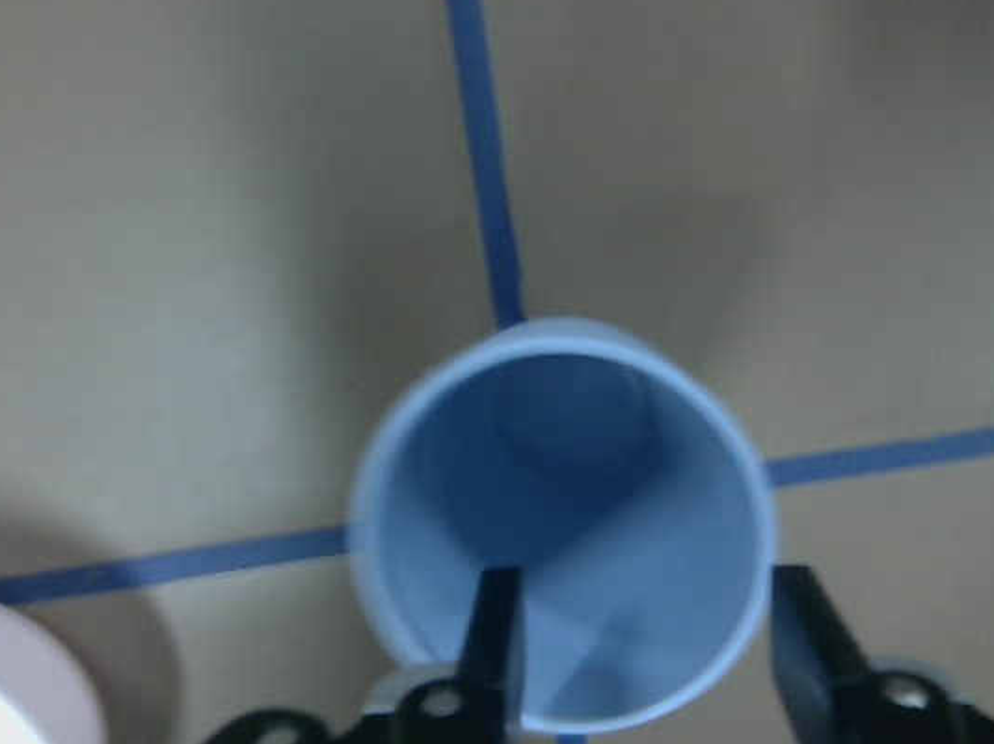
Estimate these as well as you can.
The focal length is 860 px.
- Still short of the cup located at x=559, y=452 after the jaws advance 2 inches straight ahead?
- yes
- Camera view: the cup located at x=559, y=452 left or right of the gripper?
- left
